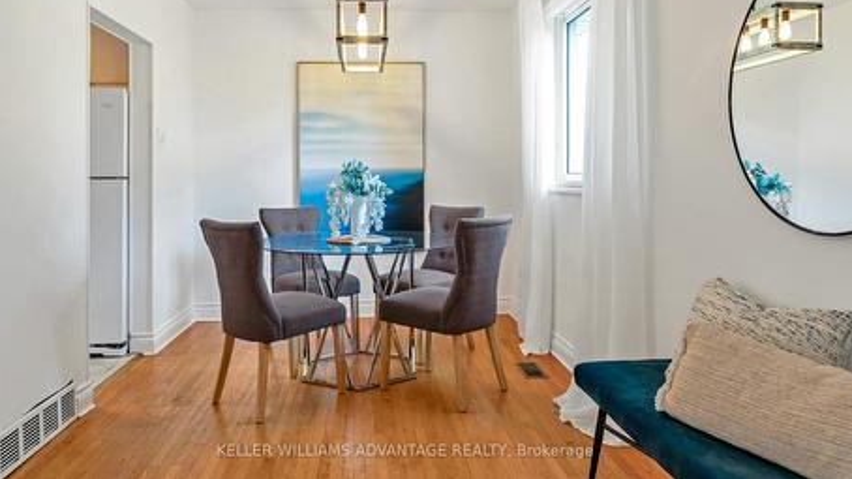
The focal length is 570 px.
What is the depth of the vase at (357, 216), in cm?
337.1
